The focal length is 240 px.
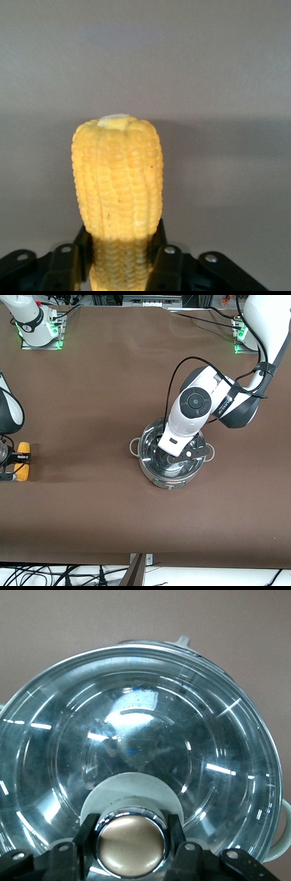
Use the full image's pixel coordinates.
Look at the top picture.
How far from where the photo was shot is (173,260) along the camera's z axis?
0.355ft

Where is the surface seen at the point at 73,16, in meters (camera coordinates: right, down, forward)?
(-0.051, -0.091, 0.164)

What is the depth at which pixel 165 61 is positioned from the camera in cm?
17.0

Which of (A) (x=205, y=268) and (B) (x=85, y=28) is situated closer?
(A) (x=205, y=268)

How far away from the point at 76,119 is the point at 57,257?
10.2 centimetres

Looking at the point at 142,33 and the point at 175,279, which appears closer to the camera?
the point at 175,279

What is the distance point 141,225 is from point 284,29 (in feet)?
0.54

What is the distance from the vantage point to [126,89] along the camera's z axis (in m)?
0.17

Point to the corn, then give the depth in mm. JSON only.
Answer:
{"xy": [118, 182], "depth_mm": 112}

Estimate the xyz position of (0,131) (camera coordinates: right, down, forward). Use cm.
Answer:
(-11.4, -1.1, 18.1)

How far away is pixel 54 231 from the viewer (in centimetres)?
19.8

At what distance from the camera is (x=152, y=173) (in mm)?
119

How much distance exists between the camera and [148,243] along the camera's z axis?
126mm

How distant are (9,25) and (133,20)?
0.09m

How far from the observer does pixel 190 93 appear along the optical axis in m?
0.17

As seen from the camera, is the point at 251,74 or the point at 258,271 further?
the point at 258,271

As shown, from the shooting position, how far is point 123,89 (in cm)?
17.4

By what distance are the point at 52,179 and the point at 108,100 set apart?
7.9 centimetres
